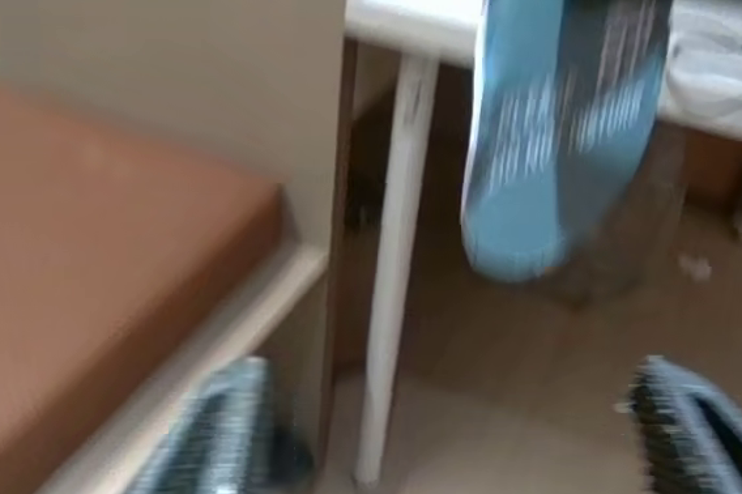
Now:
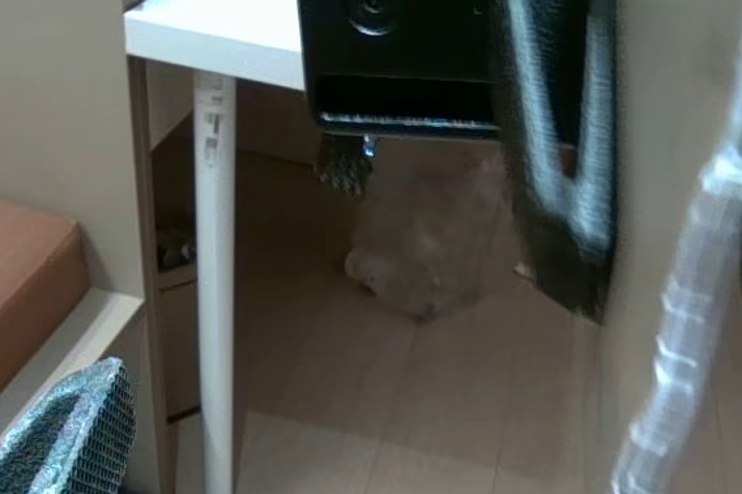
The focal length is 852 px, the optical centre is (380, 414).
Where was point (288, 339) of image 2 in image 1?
[445, 312]
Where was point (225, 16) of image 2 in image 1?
out of view
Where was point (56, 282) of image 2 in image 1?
[253, 236]
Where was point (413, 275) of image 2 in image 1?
[575, 260]
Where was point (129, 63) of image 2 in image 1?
[345, 41]
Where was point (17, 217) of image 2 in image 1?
[225, 173]
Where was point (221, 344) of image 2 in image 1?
[393, 308]
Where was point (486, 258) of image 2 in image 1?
[651, 249]
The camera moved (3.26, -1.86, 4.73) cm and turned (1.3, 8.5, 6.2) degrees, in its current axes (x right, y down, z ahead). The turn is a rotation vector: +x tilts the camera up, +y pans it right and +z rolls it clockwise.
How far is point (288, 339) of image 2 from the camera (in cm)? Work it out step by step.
In image 1: (445, 312)
Lens distortion: small
Without the rotation = (445, 312) rotated by (-1.3, -8.5, -6.2) degrees = (308, 332)
Shift in x = 308 − 288 = 20 px
Pixels from centre = 308 − 380 = -72 px
Depth = (focal length × move right − pixels from centre × move ahead) / shift = (852 × 3.26 − (-72) × 4.73) / 20 = (2777.52 − (-340.56)) / 20 = 3118.08 / 20 = 155.9 cm
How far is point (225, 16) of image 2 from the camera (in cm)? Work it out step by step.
In image 1: out of view, so can't triangulate
Depth ≈ 74.6 cm
